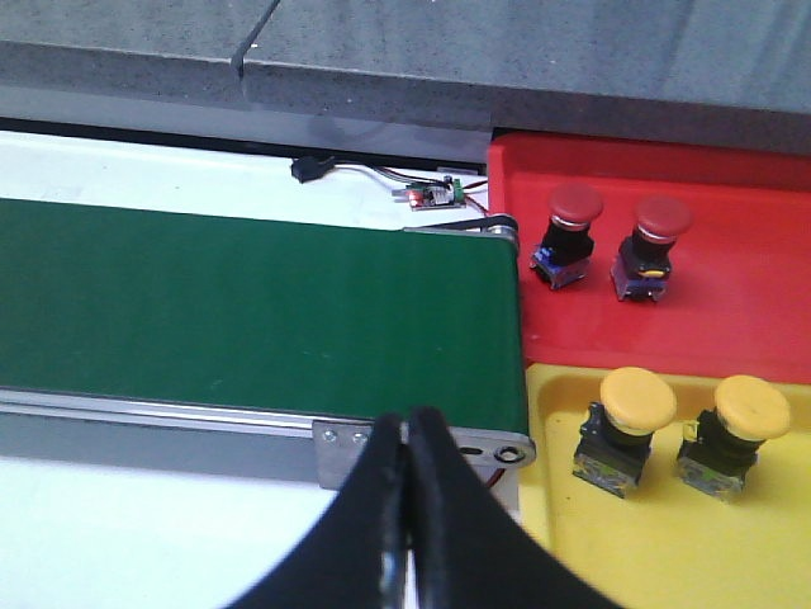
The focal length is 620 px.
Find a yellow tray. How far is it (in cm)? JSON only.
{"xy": [665, 546], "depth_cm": 34.4}
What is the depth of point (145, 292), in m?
0.370
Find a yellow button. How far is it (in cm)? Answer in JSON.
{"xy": [755, 412], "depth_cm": 31.9}
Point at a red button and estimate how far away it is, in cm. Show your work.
Location: (575, 203)
Edge pixels: (549, 203), (602, 203)
Apparent size = 602 - 549 = 53 px
Actual size: about 3.5 cm
Distance from the camera = focal length * actual size / apparent size = 620 * 3.5 / 53 = 40.9 cm
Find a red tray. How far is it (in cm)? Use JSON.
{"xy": [733, 314], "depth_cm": 45.9}
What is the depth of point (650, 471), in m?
0.374
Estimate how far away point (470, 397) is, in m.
0.327
